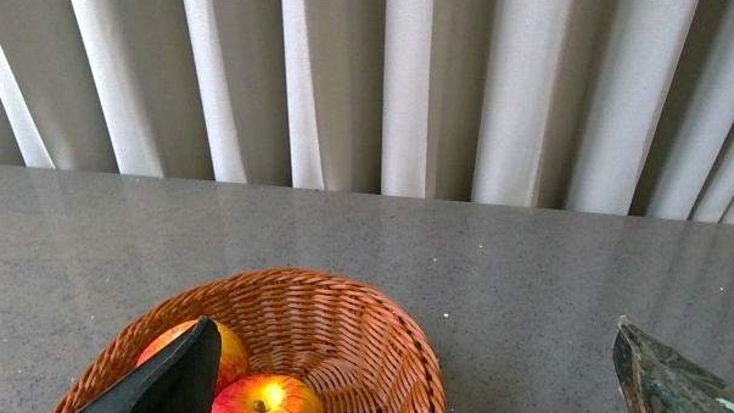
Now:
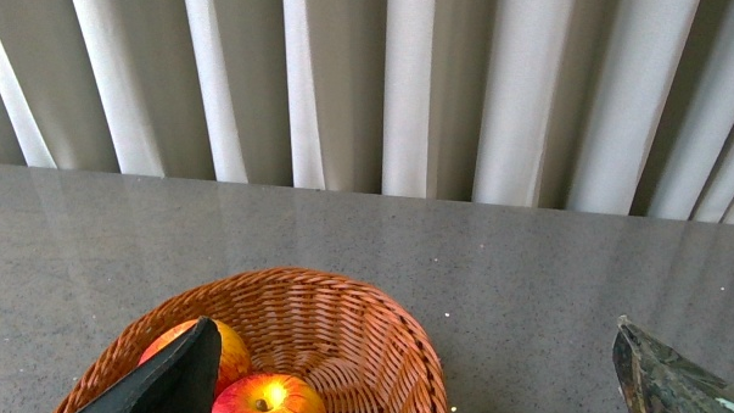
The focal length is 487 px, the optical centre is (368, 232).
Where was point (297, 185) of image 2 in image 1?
[296, 185]
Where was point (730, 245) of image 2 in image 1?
[730, 245]
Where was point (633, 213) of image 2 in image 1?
[632, 213]
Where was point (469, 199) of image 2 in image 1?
[468, 199]
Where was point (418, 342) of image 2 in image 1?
[416, 343]
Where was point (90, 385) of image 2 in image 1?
[88, 386]
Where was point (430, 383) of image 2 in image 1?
[428, 383]
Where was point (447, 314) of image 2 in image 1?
[446, 315]
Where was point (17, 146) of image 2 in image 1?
[16, 147]
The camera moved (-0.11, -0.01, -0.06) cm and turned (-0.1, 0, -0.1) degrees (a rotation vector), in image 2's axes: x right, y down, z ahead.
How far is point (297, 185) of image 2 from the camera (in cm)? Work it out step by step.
Same point in image 1: (296, 185)
Lens distortion: small
With the camera's turn undone = (296, 185) rotated by (0.1, 0, 0.1) degrees = (296, 184)
Parallax in x = 296 - 297 = -1 px, too small to triangulate
Estimated depth ~ 71.0 cm
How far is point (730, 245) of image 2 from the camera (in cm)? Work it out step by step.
Same point in image 1: (730, 245)
Lens distortion: small
With the camera's turn undone = (730, 245) rotated by (0.1, 0, 0.1) degrees = (730, 245)
Parallax in x = 730 - 730 = 0 px, too small to triangulate
Estimated depth ~ 59.0 cm
